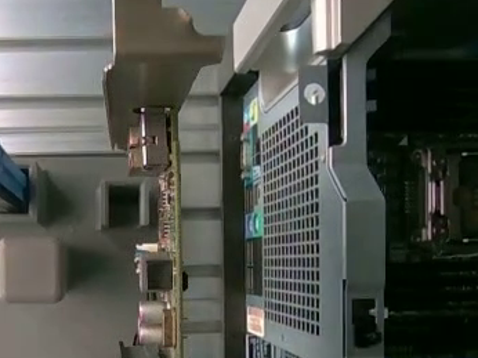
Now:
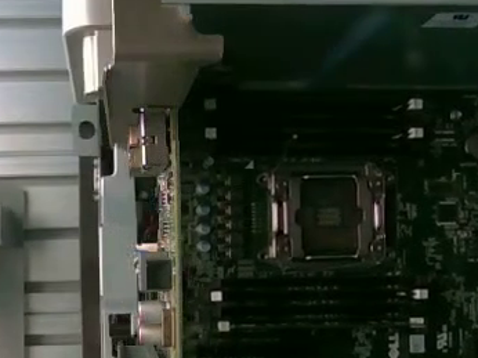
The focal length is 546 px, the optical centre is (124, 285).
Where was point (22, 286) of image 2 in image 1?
hidden
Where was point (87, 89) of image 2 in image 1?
[318, 46]
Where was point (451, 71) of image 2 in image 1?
out of view
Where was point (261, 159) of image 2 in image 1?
[416, 135]
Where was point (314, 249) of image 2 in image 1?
[472, 231]
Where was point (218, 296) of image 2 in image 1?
hidden
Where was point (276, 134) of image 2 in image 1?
[433, 108]
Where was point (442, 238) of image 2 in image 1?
out of view
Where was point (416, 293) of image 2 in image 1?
out of view
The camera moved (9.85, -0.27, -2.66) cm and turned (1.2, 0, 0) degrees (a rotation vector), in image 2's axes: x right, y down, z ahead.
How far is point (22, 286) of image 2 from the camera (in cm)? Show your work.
In image 1: hidden, so can't triangulate
Estimated depth ≈ 40.9 cm
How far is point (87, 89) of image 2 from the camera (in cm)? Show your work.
In image 1: (318, 46)
Lens distortion: small
Corrected for the turn = (318, 46) rotated by (-1.2, 0, 0) degrees = (316, 60)
Parallax in x = 316 - 87 = 229 px
Pixels from centre = 316 - 124 = 192 px
Depth = (focal length · move right - pixels from centre · move ahead) / parallax = (546 · 9.85 - 192 · (-2.66)) / 229 = (5378.1 - (-510.72)) / 229 = 5888.82 / 229 = 25.7 cm
